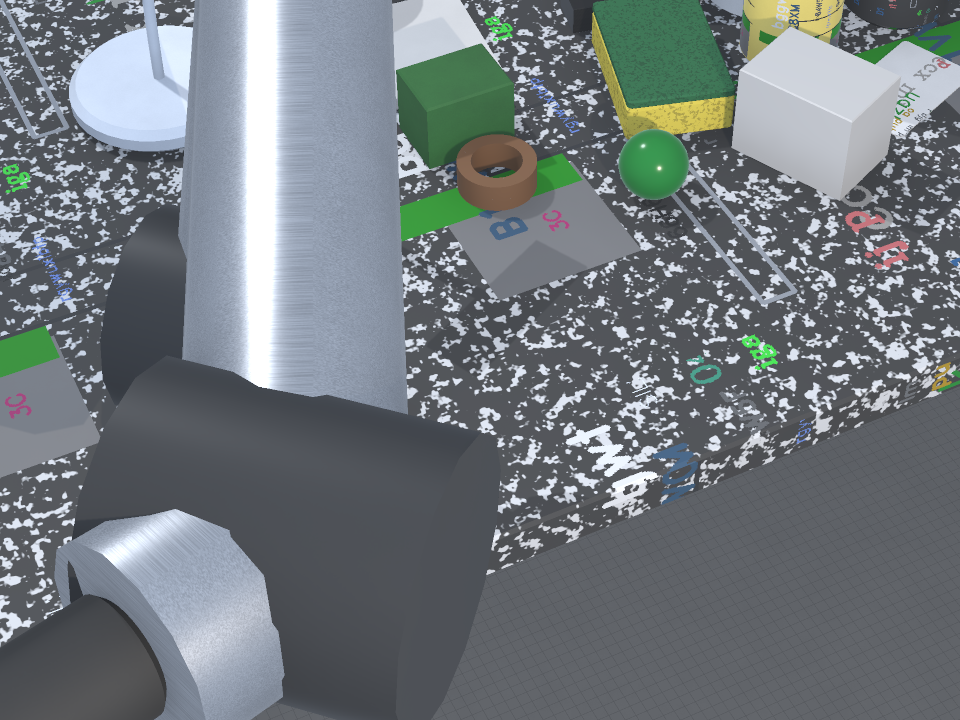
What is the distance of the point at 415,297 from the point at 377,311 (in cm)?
43.3

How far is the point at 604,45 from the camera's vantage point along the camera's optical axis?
1.247 metres

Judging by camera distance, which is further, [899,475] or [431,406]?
[899,475]

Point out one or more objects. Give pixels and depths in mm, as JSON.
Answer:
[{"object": "block", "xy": [453, 102], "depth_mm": 1174}]

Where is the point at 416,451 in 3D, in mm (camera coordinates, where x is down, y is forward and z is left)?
(30, 624, 21)

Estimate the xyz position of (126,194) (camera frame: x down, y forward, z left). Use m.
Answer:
(-0.103, 1.193, 0.219)

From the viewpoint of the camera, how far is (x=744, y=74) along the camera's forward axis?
45.93 inches

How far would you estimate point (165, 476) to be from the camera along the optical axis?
2.049 feet

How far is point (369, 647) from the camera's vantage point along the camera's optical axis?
60.6cm

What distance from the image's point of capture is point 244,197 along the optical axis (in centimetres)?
71.0

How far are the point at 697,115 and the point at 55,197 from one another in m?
0.404

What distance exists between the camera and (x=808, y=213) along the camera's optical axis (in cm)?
117.0

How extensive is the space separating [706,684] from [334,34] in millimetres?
1066

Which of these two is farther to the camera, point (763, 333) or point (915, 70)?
point (915, 70)

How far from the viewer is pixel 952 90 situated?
1.247 meters

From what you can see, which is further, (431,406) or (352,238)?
(431,406)

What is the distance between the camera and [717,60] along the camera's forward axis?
1.222m

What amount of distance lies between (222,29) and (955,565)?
1.203m
